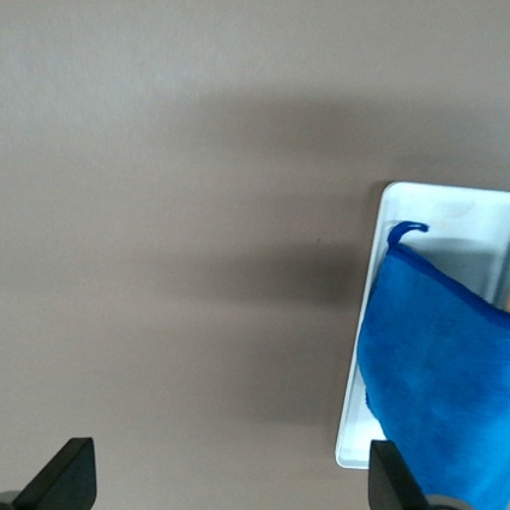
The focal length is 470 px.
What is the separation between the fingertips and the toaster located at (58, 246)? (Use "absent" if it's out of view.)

absent

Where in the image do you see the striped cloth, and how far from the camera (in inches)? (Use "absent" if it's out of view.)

absent

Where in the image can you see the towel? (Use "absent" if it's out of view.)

(469, 378)

